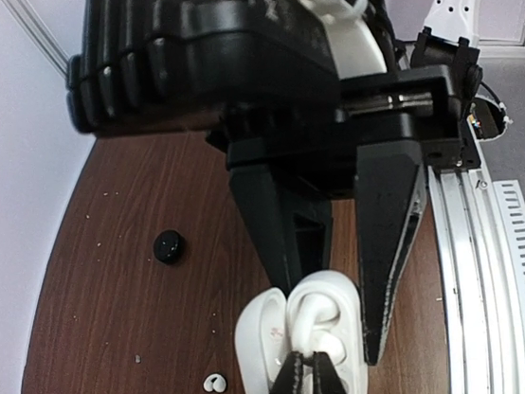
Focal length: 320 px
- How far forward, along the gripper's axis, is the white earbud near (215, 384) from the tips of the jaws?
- 141 millimeters
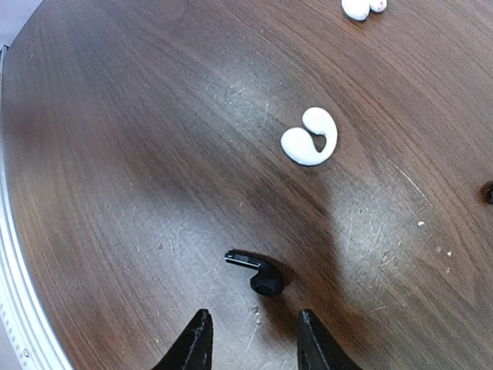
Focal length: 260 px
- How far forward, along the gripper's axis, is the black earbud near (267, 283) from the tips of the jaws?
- 24 millimeters
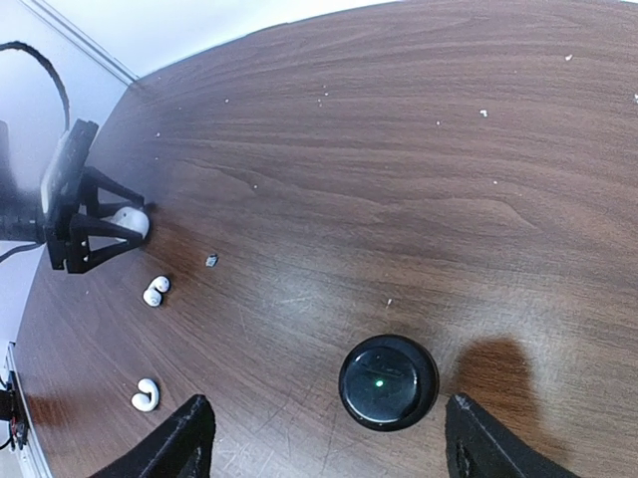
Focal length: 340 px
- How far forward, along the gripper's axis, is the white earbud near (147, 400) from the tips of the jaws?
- 95 millimeters
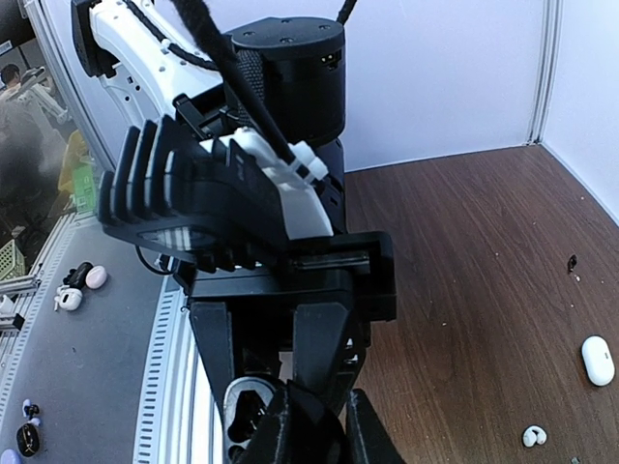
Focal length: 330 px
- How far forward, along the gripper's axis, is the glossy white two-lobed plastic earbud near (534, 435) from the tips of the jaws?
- 80 millimeters
